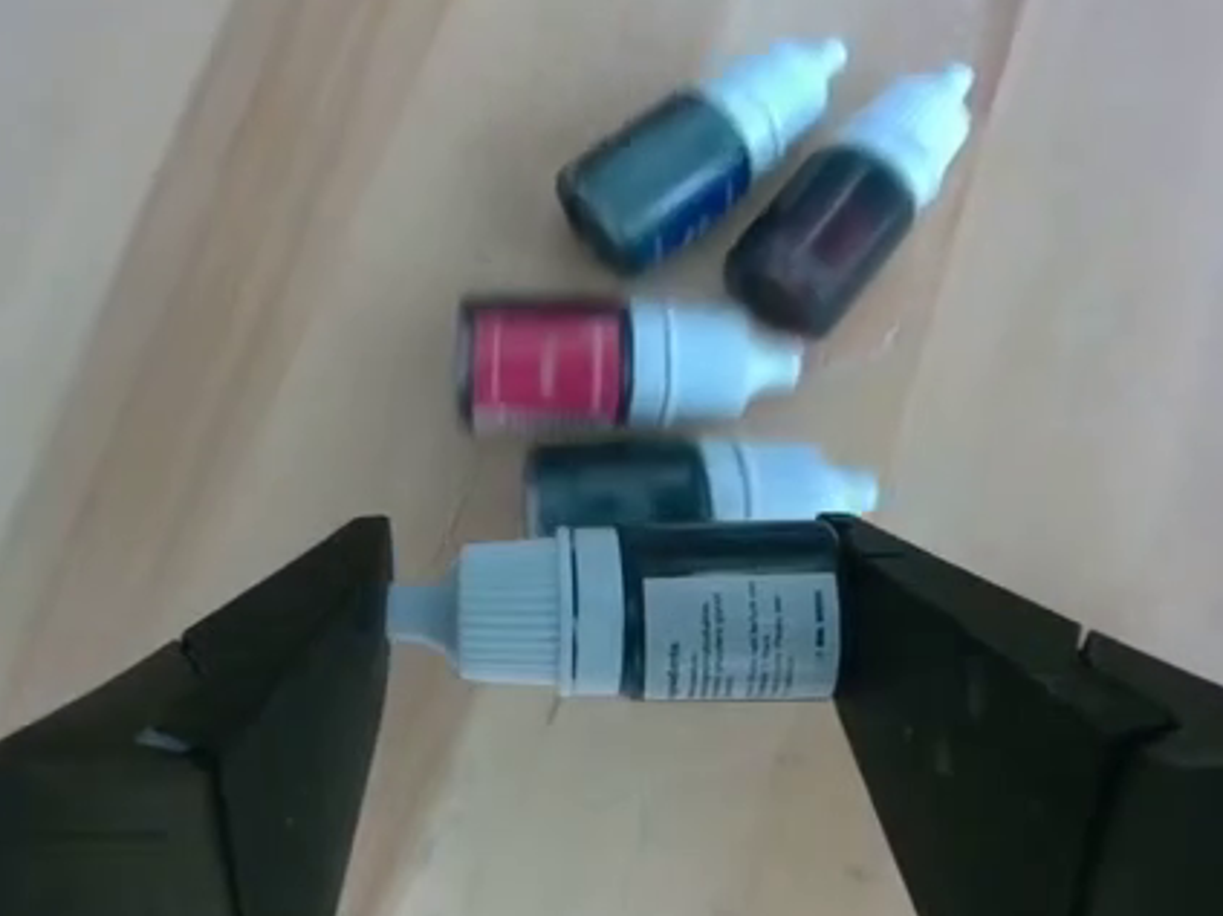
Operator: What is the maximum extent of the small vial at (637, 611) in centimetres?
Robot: 4.5
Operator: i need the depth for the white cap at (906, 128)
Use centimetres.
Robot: 13.7
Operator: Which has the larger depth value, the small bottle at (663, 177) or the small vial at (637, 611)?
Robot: small bottle
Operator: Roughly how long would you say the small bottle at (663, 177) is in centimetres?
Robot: 5.0
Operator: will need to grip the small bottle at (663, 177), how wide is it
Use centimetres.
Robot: 1.7
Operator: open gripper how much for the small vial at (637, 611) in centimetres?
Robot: 1.6
